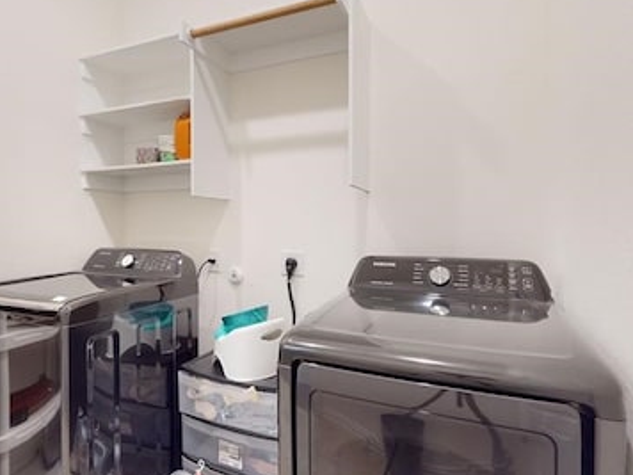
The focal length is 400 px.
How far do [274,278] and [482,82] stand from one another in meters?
1.12

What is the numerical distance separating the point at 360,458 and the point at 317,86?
1.39m

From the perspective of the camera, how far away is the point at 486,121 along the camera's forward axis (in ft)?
4.74

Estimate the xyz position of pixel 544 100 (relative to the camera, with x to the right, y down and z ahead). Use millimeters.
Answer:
(773, -463, 1371)

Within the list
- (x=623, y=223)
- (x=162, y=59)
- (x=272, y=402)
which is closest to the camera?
(x=623, y=223)

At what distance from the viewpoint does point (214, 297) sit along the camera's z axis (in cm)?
189

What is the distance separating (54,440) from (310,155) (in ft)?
4.40

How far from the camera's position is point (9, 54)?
5.35 feet

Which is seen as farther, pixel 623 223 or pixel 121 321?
pixel 121 321

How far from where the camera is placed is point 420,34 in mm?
1527

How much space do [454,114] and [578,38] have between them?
50 cm

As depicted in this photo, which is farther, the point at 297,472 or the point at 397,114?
the point at 397,114

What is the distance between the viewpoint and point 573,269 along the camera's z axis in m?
1.08

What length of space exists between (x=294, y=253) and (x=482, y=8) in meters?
1.16

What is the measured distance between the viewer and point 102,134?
200cm

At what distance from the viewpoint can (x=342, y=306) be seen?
1075 millimetres

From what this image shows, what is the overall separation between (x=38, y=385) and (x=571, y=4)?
190 centimetres

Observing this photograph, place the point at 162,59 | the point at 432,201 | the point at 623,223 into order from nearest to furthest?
the point at 623,223 → the point at 432,201 → the point at 162,59

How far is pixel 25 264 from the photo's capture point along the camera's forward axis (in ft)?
5.57

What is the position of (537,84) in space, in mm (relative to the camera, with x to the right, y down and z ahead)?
(753, -520, 1378)

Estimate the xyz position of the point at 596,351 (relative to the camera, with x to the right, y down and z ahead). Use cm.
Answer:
(53, 21, 76)

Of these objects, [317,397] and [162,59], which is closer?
[317,397]

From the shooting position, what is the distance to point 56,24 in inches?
71.2
